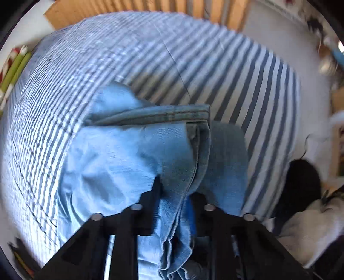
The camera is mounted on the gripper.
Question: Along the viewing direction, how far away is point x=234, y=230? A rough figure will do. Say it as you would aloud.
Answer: six centimetres

